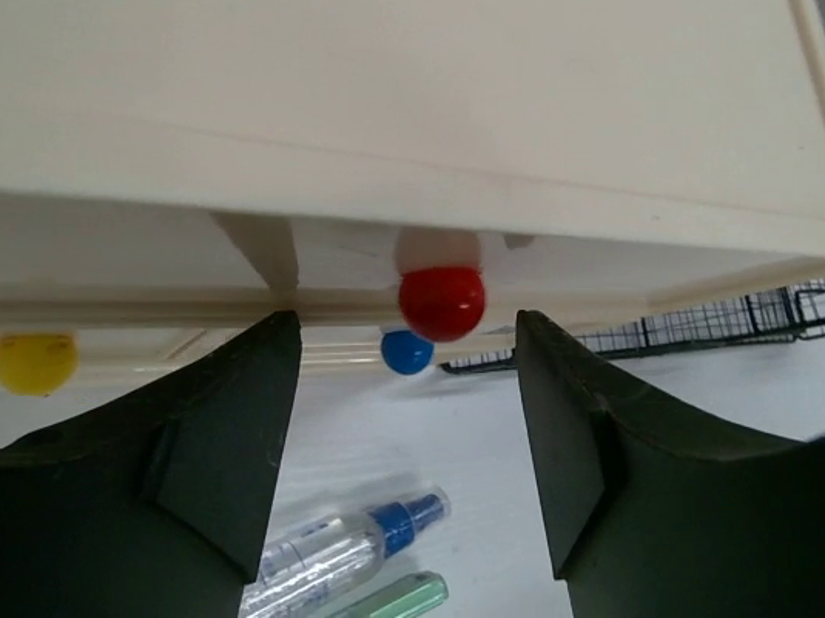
The yellow knob seen at 37,362 sits on which side of the fingers, left or right? Format: JSON
=> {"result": "left"}
Compute the distance between the fingertips and the red knob seen at 441,301. Report lengths in cm. No need to be exact. Format: JSON
=> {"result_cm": 3}
